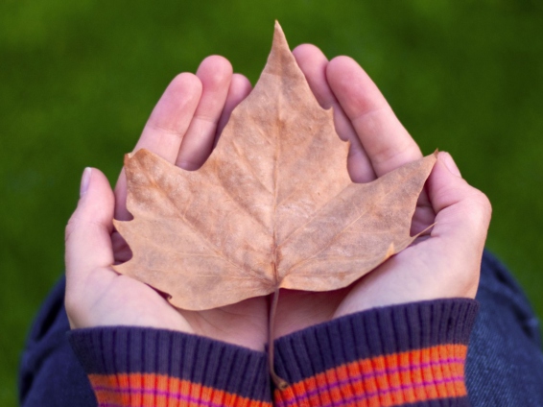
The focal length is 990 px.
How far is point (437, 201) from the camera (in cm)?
43.6
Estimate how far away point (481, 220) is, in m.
0.425
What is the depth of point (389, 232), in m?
0.413
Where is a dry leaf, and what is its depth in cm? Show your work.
Position in the image: (265, 203)
Endpoints: (127, 240), (432, 159)
Apparent size = √((432 − 127)² + (240 − 159)²) = 316 px
Real size ≈ 13.5 cm
Distance from the camera = focal length × real size / apparent size = 990 × 13.5 / 316 = 42.3 cm
